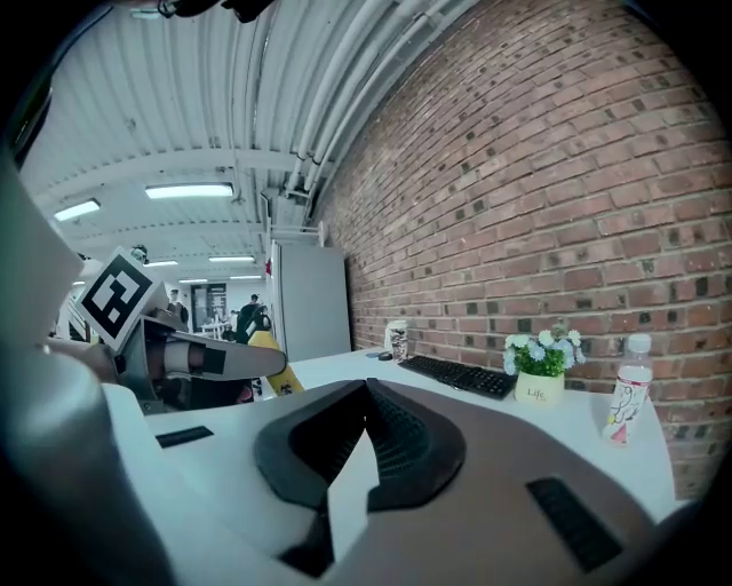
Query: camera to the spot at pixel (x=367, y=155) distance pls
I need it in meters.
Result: The spot at pixel (x=367, y=155) sits about 1.075 m away.
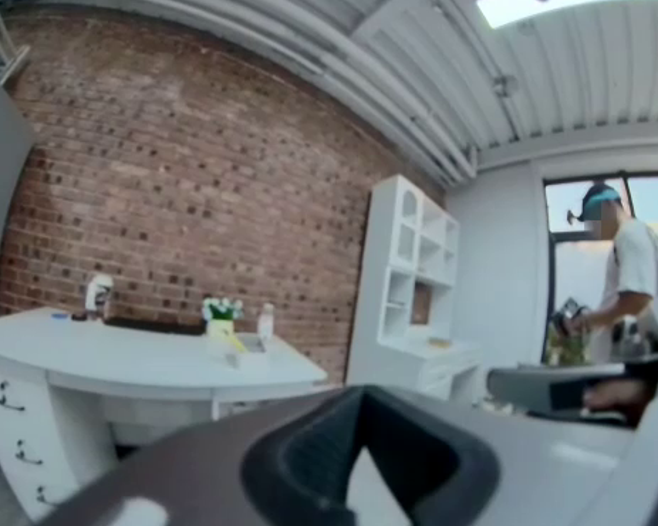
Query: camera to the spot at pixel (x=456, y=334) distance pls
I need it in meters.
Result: The spot at pixel (x=456, y=334) sits about 1.825 m away.
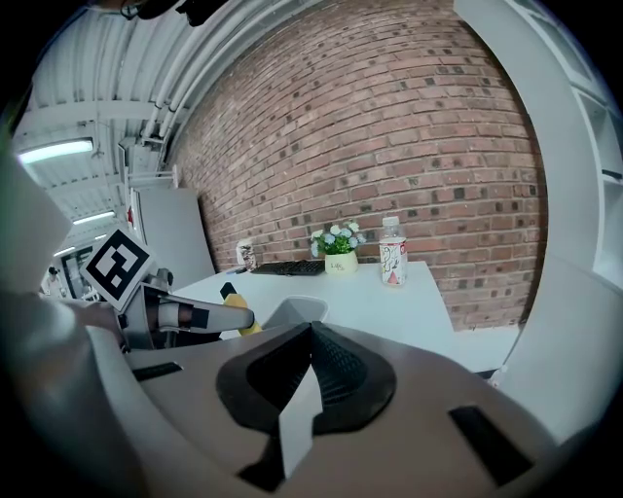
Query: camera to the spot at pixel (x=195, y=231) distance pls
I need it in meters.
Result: The spot at pixel (x=195, y=231) sits about 1.046 m away.
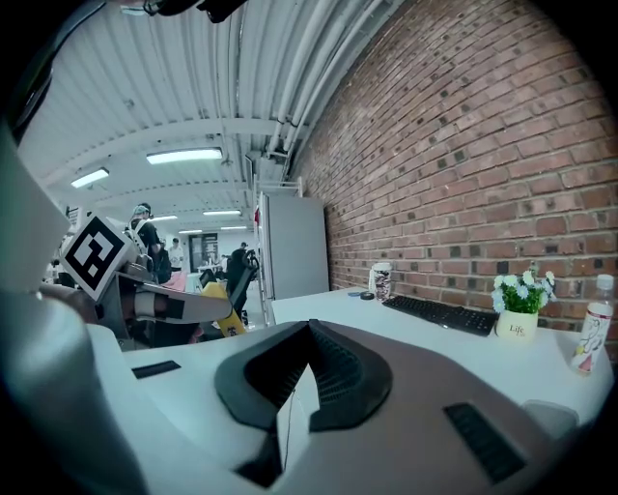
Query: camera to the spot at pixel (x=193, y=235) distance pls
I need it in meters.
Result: The spot at pixel (x=193, y=235) sits about 3.243 m away.
